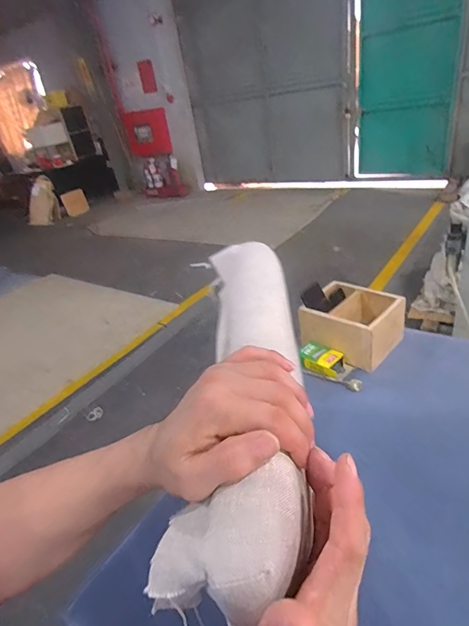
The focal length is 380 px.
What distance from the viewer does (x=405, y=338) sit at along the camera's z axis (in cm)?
105.4

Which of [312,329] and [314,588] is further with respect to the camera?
[312,329]

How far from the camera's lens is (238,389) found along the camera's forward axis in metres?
0.278

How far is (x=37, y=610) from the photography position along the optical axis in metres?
1.329

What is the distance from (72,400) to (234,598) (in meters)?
2.316

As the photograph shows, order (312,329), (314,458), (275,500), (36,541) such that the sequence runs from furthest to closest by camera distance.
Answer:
(312,329) > (36,541) > (314,458) > (275,500)

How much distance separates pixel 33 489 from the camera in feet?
1.086

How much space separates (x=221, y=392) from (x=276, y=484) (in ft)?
0.229

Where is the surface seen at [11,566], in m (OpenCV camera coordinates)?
(-0.187, 0.212, 0.322)

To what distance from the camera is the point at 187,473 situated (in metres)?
0.254

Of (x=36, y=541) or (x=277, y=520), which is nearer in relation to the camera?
(x=277, y=520)

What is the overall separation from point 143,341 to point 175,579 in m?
2.485

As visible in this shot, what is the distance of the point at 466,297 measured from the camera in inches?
56.92

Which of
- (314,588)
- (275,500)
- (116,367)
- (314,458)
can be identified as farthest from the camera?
(116,367)

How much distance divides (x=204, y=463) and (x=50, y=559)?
0.194m

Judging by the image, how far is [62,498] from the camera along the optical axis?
0.316 meters

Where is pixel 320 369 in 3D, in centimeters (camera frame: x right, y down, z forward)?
(22.5, 14.6, 99.9)

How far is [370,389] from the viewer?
92.1 cm

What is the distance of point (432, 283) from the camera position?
2.331 meters

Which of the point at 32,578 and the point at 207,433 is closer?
the point at 207,433

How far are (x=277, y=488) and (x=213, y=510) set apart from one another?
0.043m

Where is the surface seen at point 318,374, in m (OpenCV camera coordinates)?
(0.220, 0.160, 1.003)

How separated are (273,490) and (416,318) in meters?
2.319
